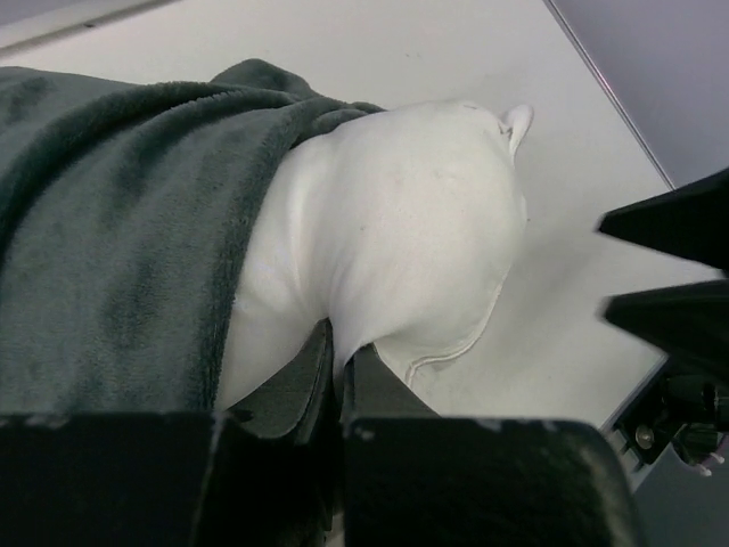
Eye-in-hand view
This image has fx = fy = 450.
Q: Estimate depth: point (614, 112). Measure in inches. Just the number.
A: 26.7
Q: the depth at point (707, 501)? Measure in inches. Just the number.
A: 23.2
Q: If you measured from the camera, how much farther would point (553, 335) be than point (235, 394)? Measure in inches. Just the number.
A: 16.1
